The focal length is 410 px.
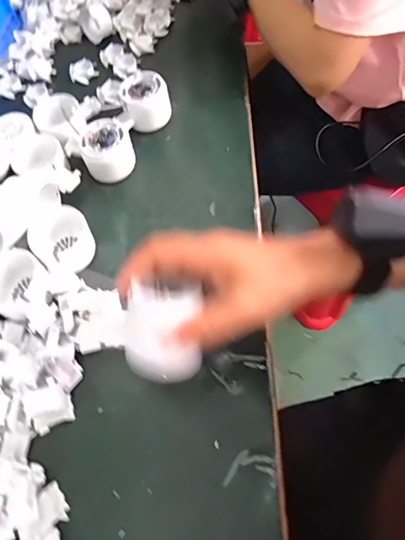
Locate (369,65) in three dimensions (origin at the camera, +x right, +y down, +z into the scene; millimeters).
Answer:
(248, -305, 593)

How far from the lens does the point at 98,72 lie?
1.835 feet

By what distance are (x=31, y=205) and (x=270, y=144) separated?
44.7 centimetres

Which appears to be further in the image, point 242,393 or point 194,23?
point 194,23

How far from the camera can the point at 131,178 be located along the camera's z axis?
0.483 meters

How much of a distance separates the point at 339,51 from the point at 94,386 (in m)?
0.441

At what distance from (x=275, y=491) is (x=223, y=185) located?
11.32 inches

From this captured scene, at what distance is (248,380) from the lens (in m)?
0.384

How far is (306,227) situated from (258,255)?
1040mm

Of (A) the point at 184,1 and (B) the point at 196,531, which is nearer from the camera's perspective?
(B) the point at 196,531

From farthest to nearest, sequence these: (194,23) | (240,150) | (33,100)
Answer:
(194,23) → (33,100) → (240,150)

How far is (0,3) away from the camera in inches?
21.88

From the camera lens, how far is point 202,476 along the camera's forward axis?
361mm

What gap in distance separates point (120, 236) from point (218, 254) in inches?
7.08

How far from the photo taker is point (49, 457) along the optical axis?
1.200ft

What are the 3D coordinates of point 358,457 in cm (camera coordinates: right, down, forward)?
(17.3, 20.4, 52.4)

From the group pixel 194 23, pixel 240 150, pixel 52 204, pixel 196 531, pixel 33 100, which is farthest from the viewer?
pixel 194 23

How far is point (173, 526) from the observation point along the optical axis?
0.349 meters

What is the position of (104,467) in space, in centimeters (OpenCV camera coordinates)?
(-8.1, 15.6, 36.2)

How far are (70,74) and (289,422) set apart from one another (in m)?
0.545

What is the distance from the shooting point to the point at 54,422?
371mm

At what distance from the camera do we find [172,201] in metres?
0.468
